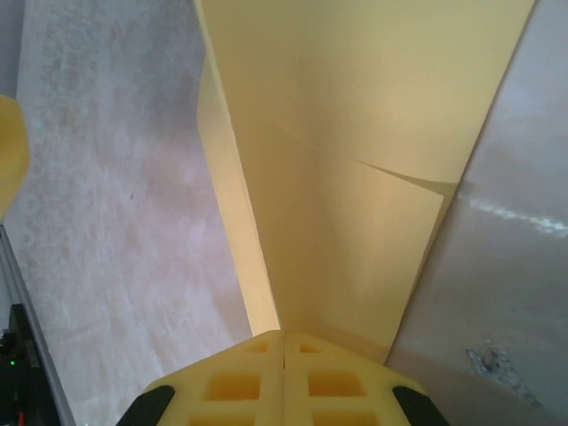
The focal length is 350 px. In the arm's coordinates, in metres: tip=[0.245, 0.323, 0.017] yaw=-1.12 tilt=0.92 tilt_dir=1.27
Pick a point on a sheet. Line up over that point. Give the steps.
Sheet: pixel (355, 133)
Where the gripper would land: (303, 344)
Error right in the image ≈ 0.020 m
Error up in the image ≈ 0.056 m
Image right, in the arm's axes = (cos(yaw), sin(yaw)) = (cos(-1.12), sin(-1.12)) = (0.436, -0.900)
Image up, in the arm's axes = (-sin(yaw), cos(yaw)) = (0.900, 0.436)
Move = error right * image right + error up * image up = 0.020 * (0.436, -0.900) + 0.056 * (0.900, 0.436) = (0.059, 0.006) m
Target = tip + move = (0.245, 0.323) + (0.059, 0.006) = (0.304, 0.329) m
Distance to move = sqrt(0.059^2 + 0.006^2) = 0.059 m
Already lined up (within 0.02 m)? 0.059 >= 0.02, so no
